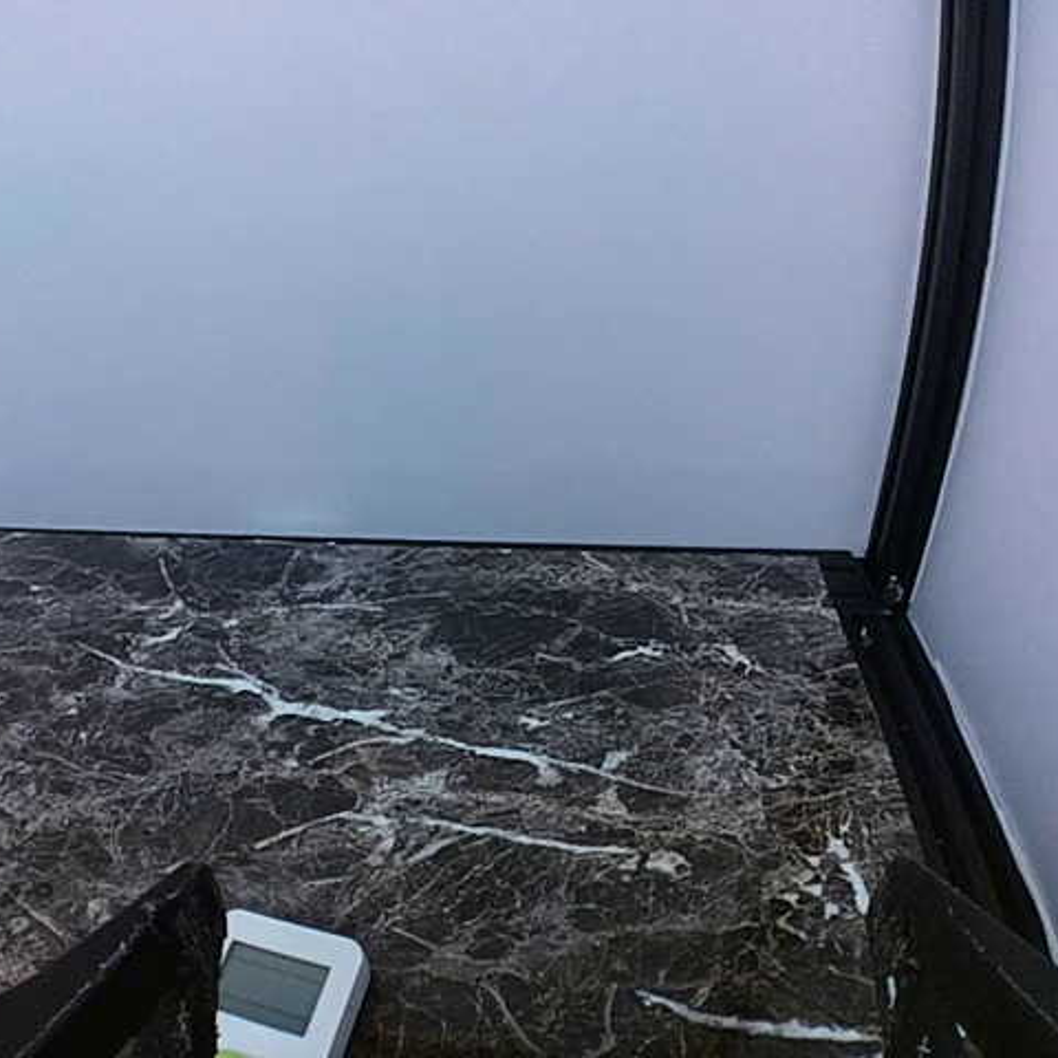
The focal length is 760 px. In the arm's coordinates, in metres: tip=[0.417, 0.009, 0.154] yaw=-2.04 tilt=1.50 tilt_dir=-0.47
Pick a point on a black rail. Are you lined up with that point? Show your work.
Black rail: at (940, 728)
Spot straight below the gripper: below the picture
Gap right in the picture: about 0.210 m
Gap up in the picture: about 0.197 m
Picture right, in the arm's axes = (cos(yaw), sin(yaw)) = (cos(-2.04), sin(-2.04)) = (-0.452, -0.892)
Picture up, in the arm's axes = (-sin(yaw), cos(yaw)) = (0.892, -0.452)
Move = gap right * picture right + gap up * picture up = 0.210 * (-0.452, -0.892) + 0.197 * (0.892, -0.452) = (0.081, -0.276) m
Goal = tip + move = (0.417, 0.009) + (0.081, -0.276) = (0.498, -0.267) m
Length of the move = sqrt(0.081^2 + (-0.276)^2) = 0.288 m
Lined up (within 0.02 m)? 0.288 >= 0.02, so no
